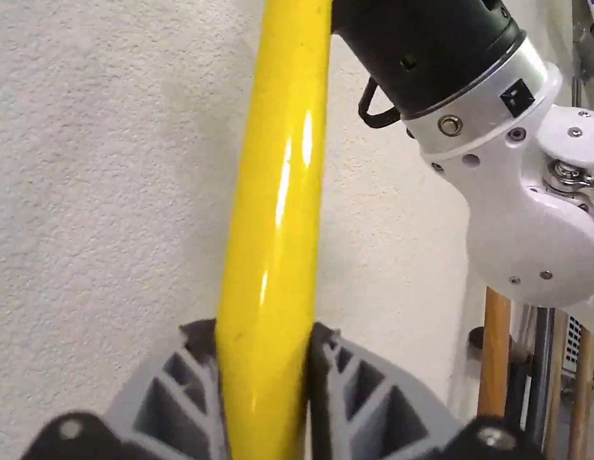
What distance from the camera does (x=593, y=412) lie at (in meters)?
2.418

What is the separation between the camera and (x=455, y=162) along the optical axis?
22.6 cm

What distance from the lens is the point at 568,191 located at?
21.5 centimetres

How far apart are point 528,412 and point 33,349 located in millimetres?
808

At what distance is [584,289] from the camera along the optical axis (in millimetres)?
219

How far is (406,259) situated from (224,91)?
0.994 feet

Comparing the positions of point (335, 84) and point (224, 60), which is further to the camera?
point (335, 84)

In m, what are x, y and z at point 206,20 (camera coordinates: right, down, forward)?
(-0.061, -0.141, 0.304)

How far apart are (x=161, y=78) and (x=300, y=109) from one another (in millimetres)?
176

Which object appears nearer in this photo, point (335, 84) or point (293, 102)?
point (293, 102)

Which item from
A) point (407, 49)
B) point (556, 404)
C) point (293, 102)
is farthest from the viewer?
point (556, 404)

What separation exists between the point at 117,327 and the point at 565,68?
4.473 ft

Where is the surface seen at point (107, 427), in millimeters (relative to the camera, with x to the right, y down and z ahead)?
(-33, 35, 79)

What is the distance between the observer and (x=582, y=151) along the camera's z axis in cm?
21.0

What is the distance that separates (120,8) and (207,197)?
0.128 meters

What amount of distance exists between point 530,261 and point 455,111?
0.270 ft

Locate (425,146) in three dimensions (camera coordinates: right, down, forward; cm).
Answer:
(6.6, -4.2, 23.6)

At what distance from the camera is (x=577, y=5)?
1.457 meters

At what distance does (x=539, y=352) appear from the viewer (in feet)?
2.657

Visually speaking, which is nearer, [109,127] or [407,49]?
[407,49]

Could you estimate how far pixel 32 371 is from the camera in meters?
0.226

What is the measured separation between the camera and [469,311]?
683 mm

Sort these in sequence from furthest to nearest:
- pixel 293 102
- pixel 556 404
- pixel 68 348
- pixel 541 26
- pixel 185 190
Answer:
pixel 541 26
pixel 556 404
pixel 185 190
pixel 68 348
pixel 293 102
